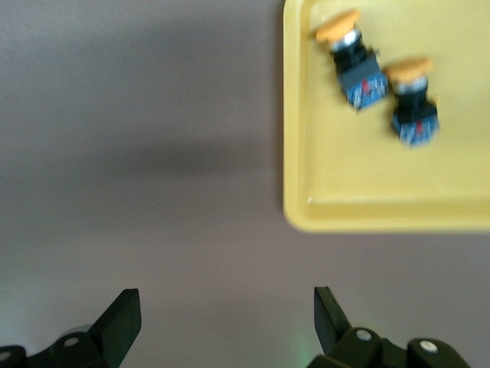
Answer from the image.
- lateral correction for the yellow tray at x=353, y=179: Right
- distance camera to the yellow tray at x=353, y=179: 34.2 cm
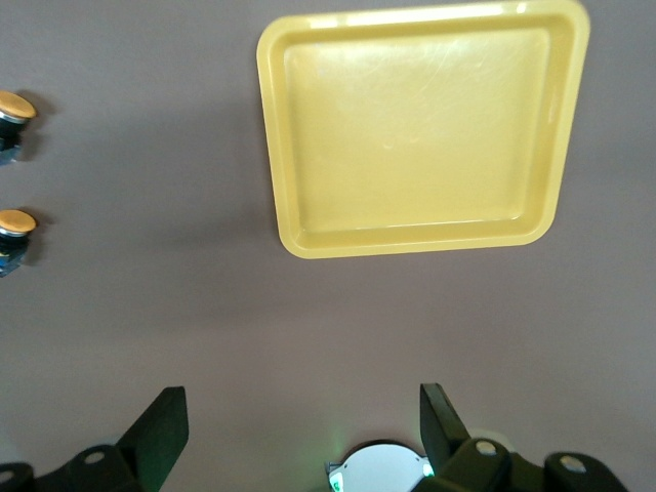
- lateral correction for the yellow tray at x=417, y=122: Right
- distance camera to the yellow tray at x=417, y=122: 44.7 cm
